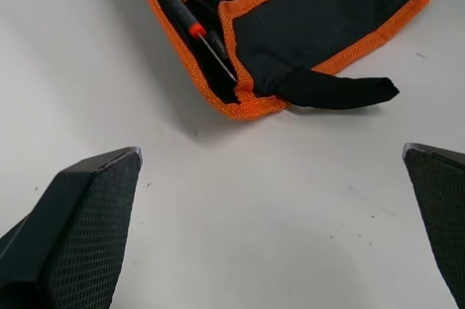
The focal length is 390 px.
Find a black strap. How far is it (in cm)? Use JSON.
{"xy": [306, 88], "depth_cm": 19.1}
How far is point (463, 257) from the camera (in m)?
0.077
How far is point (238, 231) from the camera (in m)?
0.158
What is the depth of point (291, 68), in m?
0.201
